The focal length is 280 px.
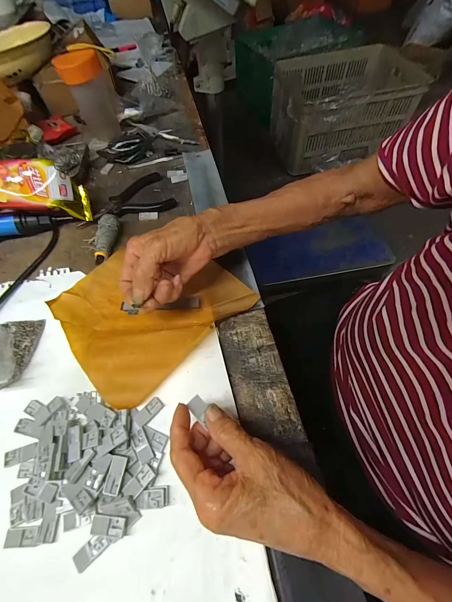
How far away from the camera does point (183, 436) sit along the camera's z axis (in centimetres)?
21.1

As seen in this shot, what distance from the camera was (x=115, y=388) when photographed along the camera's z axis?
0.908ft

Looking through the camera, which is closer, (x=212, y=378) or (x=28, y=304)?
(x=212, y=378)

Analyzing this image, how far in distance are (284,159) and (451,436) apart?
1.446 m

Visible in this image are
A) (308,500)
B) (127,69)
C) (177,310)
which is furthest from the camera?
(127,69)

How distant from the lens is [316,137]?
4.308 ft

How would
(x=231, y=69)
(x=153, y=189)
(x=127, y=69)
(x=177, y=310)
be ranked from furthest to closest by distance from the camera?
(x=231, y=69) → (x=127, y=69) → (x=153, y=189) → (x=177, y=310)

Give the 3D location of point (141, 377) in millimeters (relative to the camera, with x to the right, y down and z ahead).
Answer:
(-86, 75, 281)

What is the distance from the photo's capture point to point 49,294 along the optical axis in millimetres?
359

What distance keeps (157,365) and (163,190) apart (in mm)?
312

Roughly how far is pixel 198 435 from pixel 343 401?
0.180 meters

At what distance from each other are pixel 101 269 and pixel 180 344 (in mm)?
159

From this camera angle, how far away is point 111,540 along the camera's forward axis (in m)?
0.233

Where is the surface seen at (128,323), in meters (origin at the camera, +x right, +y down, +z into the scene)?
(-0.119, 0.026, 0.331)

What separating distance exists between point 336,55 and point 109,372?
6.658 ft

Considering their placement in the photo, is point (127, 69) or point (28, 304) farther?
point (127, 69)

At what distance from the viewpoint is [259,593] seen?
0.713 feet

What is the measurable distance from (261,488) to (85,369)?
20.3 centimetres

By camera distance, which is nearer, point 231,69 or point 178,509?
point 178,509

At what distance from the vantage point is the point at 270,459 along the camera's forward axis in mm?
188

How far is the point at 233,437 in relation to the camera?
0.671 feet

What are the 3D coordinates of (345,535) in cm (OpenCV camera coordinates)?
(6.7, 13.2, 17.3)

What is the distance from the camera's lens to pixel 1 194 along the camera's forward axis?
0.352 m
